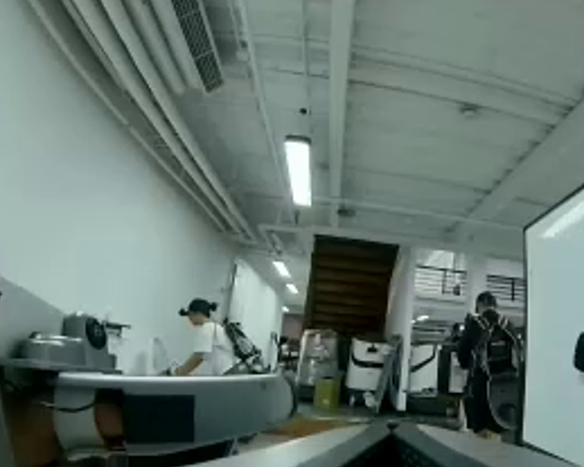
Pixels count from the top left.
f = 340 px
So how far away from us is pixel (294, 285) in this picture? roughly 5272 mm
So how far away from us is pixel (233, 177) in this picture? roughly 3787 mm
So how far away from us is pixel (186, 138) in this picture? roughly 2540 mm
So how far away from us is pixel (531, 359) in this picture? roughly 954 mm
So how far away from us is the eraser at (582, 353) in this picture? roughly 648 mm
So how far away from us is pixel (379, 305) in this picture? roughly 5189 mm
